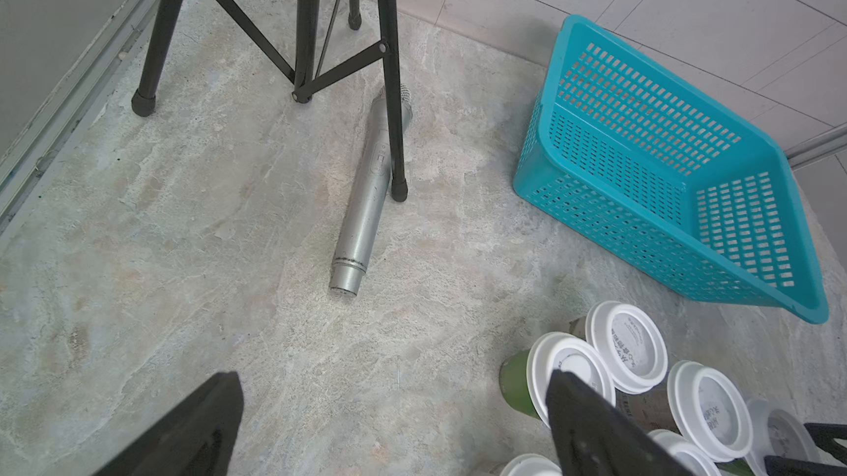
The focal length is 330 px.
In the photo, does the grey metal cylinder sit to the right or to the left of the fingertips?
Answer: Left
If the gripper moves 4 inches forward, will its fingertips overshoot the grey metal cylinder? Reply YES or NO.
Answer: NO
